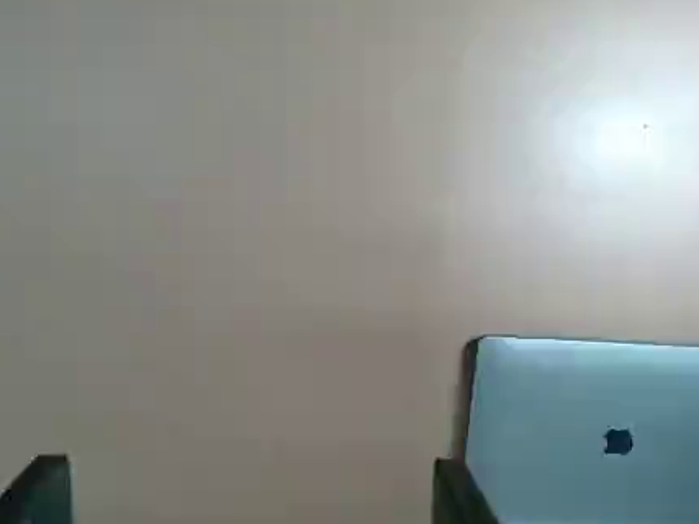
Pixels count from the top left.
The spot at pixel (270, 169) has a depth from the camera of 59 cm.
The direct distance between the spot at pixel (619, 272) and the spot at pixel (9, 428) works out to 62 cm.
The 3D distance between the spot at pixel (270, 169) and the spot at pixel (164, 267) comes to 14 cm.
